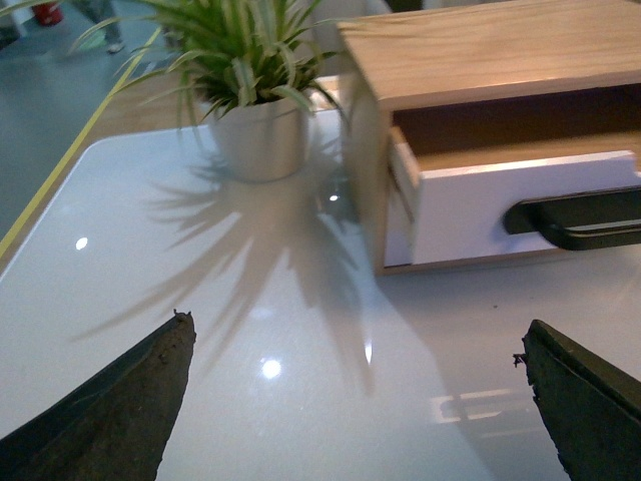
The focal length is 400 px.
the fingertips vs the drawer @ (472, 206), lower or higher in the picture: lower
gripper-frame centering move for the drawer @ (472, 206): right: 9.5 cm and down: 4.3 cm
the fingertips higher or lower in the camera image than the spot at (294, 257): lower
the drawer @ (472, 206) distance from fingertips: 19.9 cm
